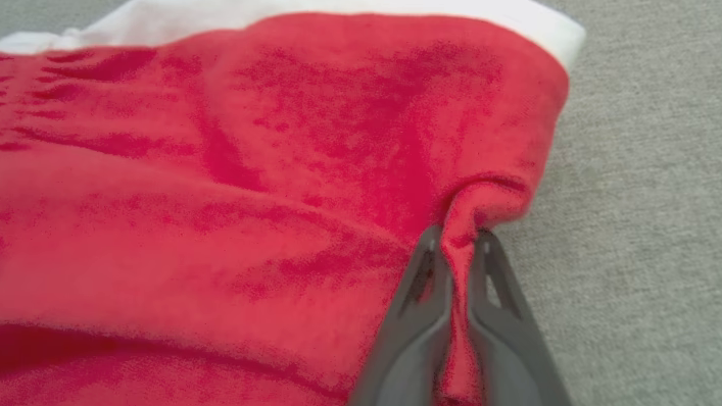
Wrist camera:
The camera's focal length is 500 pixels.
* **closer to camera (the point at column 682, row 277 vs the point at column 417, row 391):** point at column 417, row 391
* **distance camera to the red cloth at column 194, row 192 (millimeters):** 104
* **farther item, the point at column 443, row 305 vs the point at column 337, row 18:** point at column 337, row 18
